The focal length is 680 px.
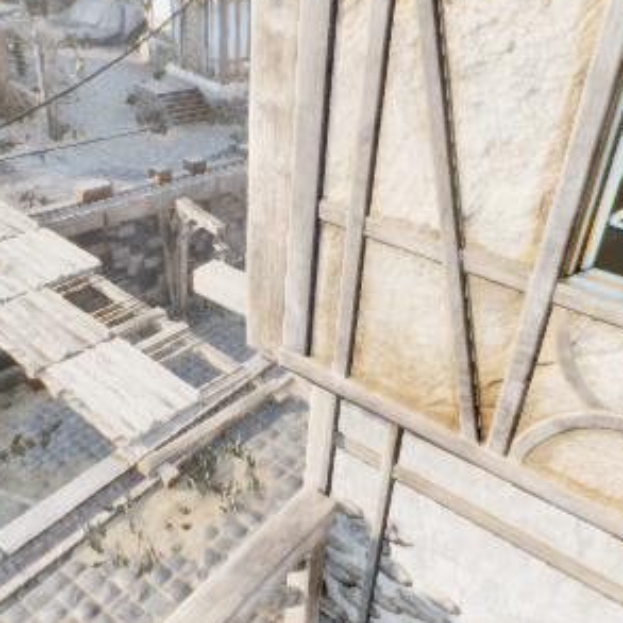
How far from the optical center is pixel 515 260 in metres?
2.87

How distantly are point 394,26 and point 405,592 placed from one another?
3.48 m

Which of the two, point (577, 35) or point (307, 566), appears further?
point (307, 566)

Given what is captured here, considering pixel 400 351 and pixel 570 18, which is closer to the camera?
pixel 570 18

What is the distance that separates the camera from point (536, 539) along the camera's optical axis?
366 cm

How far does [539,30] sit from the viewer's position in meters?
2.46

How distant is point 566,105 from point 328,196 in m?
1.18

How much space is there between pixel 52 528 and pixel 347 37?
6690 millimetres

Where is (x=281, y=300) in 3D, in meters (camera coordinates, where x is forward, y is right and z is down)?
(3.80, -0.18, -0.06)

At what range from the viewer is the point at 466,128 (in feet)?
9.06

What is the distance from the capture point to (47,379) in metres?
9.69

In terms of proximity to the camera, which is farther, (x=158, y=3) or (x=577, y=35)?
(x=158, y=3)

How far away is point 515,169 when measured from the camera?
2.71 meters

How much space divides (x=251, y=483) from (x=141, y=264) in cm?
922

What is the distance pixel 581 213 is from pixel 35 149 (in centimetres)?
1774

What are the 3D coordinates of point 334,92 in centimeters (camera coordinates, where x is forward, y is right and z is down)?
(305, 10, -98)

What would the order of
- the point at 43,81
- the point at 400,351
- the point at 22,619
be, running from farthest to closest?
the point at 43,81, the point at 22,619, the point at 400,351

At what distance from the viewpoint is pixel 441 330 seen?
3.24 m

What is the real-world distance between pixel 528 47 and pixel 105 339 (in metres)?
9.02

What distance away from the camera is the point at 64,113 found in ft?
68.0

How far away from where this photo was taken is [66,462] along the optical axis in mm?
12947

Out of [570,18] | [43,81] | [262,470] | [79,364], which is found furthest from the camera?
[43,81]

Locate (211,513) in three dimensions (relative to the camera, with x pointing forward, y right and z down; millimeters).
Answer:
(8048, -1209, 2406)
